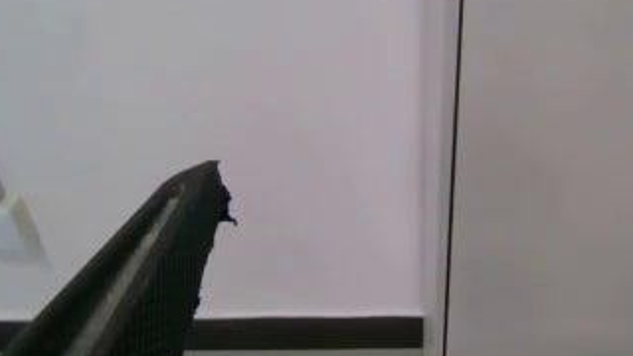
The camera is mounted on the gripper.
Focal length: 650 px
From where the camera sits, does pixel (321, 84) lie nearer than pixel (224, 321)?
yes
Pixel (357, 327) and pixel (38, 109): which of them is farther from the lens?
pixel (357, 327)
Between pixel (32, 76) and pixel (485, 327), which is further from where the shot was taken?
pixel (32, 76)
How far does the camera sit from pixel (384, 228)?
79.0 centimeters
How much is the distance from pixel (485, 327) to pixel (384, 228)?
27.0 centimeters
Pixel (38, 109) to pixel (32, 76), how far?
3.9 centimeters
